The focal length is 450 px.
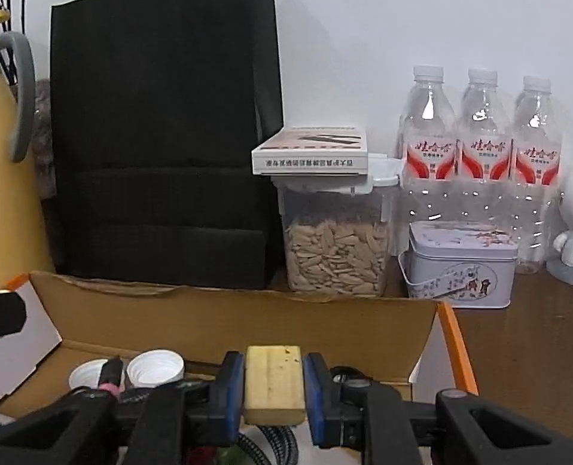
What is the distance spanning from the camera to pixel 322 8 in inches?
18.28

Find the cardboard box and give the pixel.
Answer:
(237, 308)

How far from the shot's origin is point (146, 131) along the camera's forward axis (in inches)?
17.13

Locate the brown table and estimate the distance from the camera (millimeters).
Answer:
(571, 364), 300 millimeters

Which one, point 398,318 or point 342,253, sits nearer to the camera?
point 398,318

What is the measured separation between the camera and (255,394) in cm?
10.9

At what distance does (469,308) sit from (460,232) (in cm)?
7.6

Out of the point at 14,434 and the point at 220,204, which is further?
the point at 220,204

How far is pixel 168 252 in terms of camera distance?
46.3 centimetres

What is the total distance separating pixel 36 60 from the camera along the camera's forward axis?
1.771 feet

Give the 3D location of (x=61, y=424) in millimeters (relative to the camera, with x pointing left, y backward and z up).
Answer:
(44, -73, -37)

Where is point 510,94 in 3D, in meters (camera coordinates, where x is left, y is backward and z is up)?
(-0.260, -0.452, 0.163)

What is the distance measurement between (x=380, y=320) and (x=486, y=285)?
0.172 metres

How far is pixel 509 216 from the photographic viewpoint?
0.451 metres

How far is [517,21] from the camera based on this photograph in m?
0.423

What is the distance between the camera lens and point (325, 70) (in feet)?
1.604

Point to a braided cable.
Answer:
[277,444]

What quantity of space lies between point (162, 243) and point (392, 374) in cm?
28.1

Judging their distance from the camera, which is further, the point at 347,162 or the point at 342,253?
the point at 342,253

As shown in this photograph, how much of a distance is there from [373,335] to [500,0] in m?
0.410

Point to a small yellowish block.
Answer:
[274, 384]
